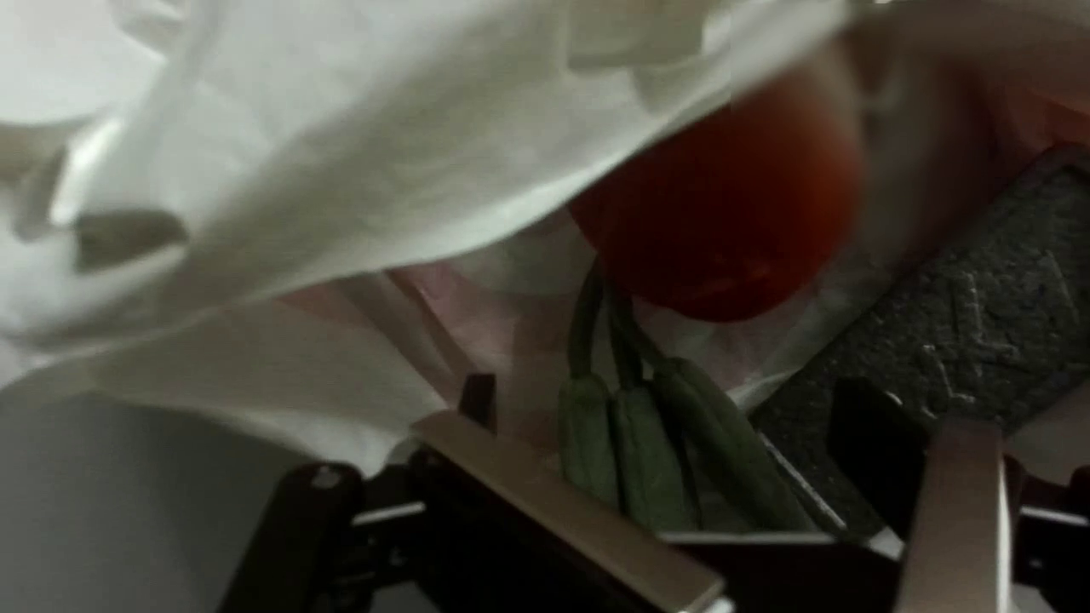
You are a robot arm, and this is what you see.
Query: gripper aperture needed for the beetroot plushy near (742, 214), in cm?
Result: 6.5 centimetres
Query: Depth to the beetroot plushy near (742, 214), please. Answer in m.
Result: 0.141 metres
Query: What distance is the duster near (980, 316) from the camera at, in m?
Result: 0.179 metres
